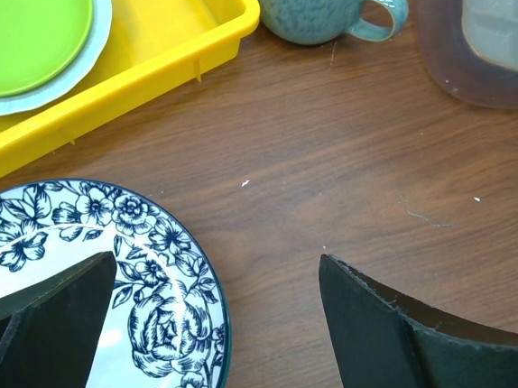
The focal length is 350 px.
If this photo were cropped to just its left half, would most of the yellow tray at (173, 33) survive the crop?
yes

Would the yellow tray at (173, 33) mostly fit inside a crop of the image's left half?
yes

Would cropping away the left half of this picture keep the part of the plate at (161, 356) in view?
no

